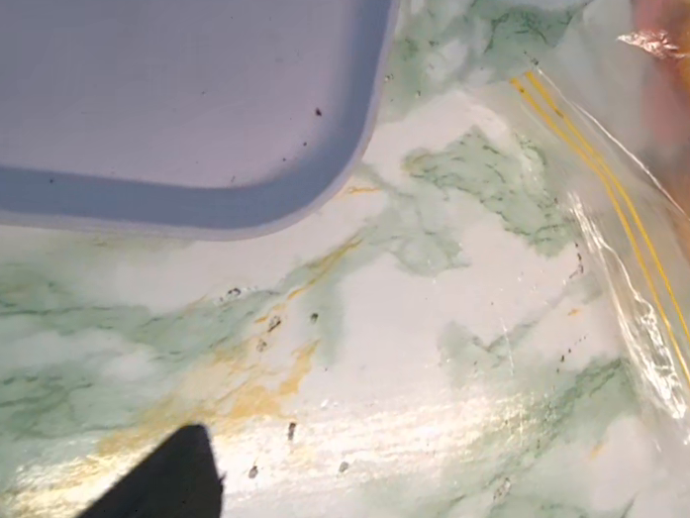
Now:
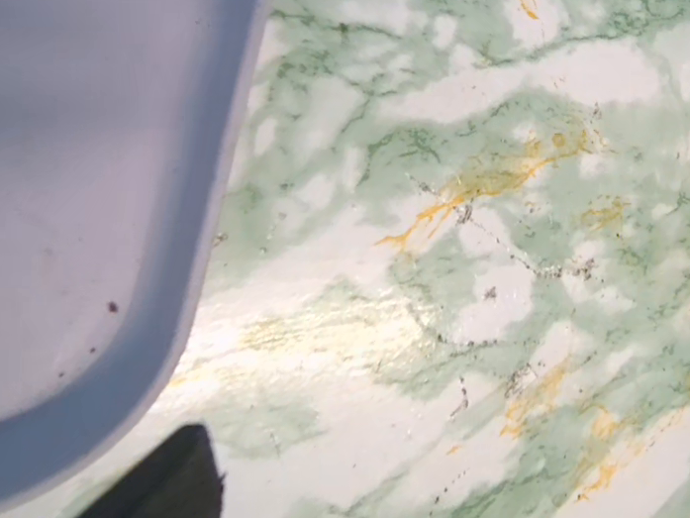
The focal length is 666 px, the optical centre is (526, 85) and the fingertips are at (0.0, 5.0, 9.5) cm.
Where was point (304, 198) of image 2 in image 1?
[446, 55]
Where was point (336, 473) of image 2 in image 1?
[478, 307]
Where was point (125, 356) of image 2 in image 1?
[327, 148]
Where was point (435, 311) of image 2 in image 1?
[549, 175]
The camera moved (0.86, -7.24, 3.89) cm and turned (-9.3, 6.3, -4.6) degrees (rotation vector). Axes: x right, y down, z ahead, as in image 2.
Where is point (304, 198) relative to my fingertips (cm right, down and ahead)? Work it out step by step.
In image 1: (446, 55)
Lens distortion: small
Corrected for the turn = (446, 55) rotated by (9.3, -6.3, 4.6) degrees = (375, -66)
Shift in y = -66 - 198 = -264 px
Pixels from centre = -66 - 85 = -151 px
Depth = (focal length * move down - pixels from centre * move ahead) / shift = (666 * (-7.24) - (-151) * 3.89) / (-264) = (-4821.84 - (-587.39)) / (-264) = -4234.45 / (-264) = 16.0 cm
Right of the camera = (x - centre x) * depth / focal length = (304 - 526) * 16.0 / 666 = -5.3 cm
Down from the camera = (y - centre y) * depth / focal length = (198 - 85) * 16.0 / 666 = 2.7 cm
Offset = (right, down, depth) - fingertips = (-5.3, 2.7, 16.0) - (0.0, 5.0, 9.5) = (-5.3, -2.3, 6.5) cm
Would the fingertips close on that exact spot? no
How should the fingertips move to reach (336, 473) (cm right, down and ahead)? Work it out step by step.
In image 1: (478, 307)
Lens distortion: small
Corrected for the turn = (478, 307) rotated by (9.3, -6.3, 4.6) degrees = (394, 187)
Shift in y = 187 - 473 = -286 px
Pixels from centre = 187 - 85 = 102 px
Depth = (focal length * move down - pixels from centre * move ahead) / shift = (666 * (-7.24) - 102 * 3.89) / (-286) = (-4821.84 - 396.78) / (-286) = -5218.62 / (-286) = 18.2 cm
Right of the camera ~ -5.3 cm
Down from the camera ~ 9.9 cm
Offset = (right, down, depth) - fingertips = (-5.3, 9.9, 18.2) - (0.0, 5.0, 9.5) = (-5.3, 4.9, 8.7) cm
Would the fingertips close on that exact spot? no
